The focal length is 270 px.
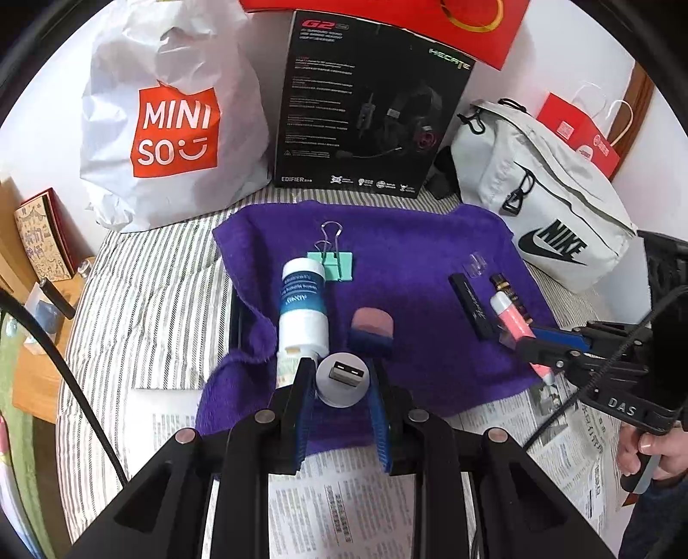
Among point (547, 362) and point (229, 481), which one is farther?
point (547, 362)

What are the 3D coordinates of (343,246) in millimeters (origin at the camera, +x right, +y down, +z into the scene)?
(3, -55, 271)

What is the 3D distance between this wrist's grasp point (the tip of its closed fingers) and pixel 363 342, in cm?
6.8

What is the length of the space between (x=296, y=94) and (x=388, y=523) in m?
0.396

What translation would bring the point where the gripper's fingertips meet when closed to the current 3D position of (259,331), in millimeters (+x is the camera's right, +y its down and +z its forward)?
(-60, -11, 59)

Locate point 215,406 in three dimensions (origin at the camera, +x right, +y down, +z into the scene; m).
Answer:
(-0.073, 0.063, 0.133)

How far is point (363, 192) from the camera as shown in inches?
13.68

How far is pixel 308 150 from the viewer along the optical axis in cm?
27.9

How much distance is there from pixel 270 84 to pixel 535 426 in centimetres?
46.1

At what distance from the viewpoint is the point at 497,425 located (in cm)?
19.4

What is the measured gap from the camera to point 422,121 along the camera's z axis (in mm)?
259

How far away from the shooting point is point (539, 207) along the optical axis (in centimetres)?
26.9

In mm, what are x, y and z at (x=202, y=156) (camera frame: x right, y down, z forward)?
(-122, -127, 187)

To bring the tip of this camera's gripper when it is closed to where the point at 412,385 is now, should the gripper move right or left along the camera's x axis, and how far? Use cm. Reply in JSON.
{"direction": "right", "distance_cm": 5.9}

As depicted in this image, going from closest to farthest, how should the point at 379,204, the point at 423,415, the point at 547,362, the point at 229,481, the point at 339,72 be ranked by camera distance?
1. the point at 229,481
2. the point at 423,415
3. the point at 547,362
4. the point at 339,72
5. the point at 379,204

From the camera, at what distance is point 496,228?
30.2 cm

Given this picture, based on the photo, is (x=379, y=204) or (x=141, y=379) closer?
(x=141, y=379)

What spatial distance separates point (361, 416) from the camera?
177 millimetres

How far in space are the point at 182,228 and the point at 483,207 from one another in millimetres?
392

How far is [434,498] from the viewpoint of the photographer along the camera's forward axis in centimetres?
4.6

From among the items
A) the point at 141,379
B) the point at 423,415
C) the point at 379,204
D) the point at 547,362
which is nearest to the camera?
the point at 423,415

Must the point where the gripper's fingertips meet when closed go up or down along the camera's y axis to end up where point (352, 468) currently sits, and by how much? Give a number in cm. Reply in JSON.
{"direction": "down", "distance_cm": 8.7}

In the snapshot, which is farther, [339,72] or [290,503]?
[339,72]

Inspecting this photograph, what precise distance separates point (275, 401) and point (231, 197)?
0.849 ft

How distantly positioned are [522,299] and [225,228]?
0.342m

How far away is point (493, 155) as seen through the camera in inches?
10.66

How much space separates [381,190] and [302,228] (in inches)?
6.19
